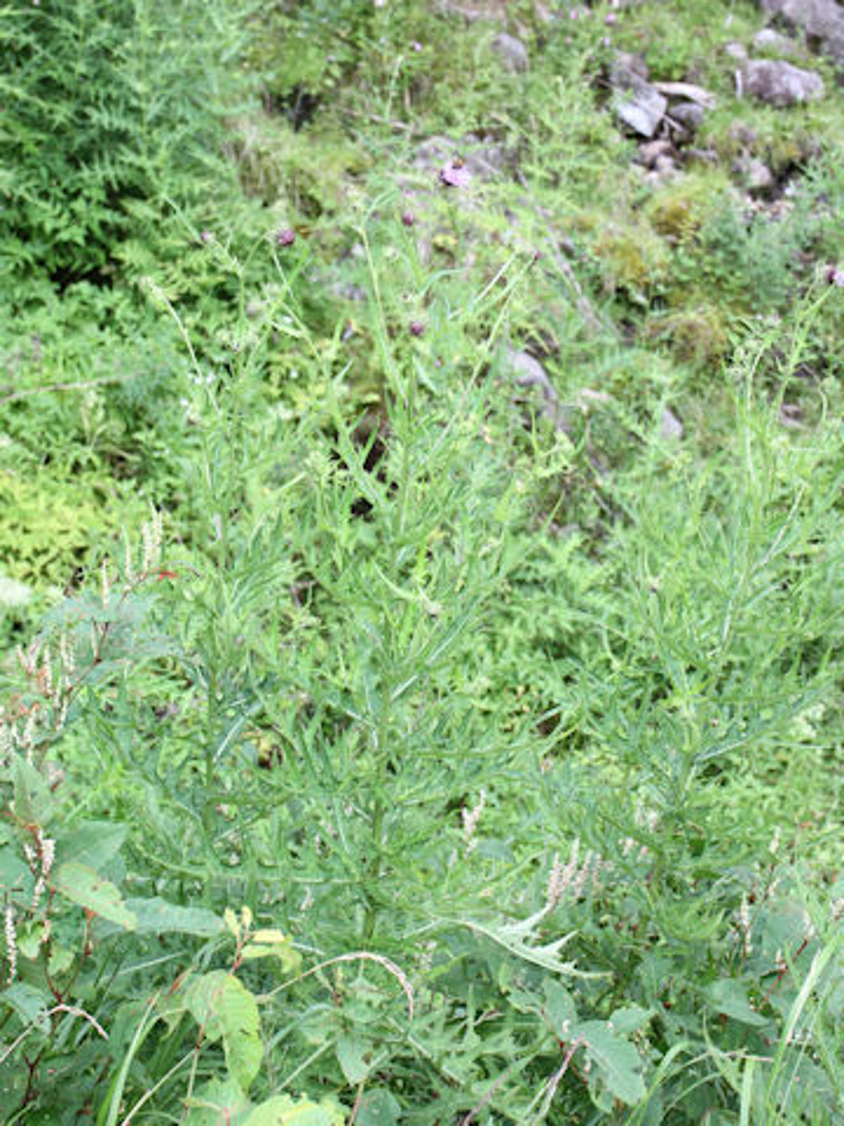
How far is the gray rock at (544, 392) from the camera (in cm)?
412.3
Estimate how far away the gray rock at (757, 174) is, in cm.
646.9
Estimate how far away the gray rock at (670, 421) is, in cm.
435.9
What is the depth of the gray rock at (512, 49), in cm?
621.1
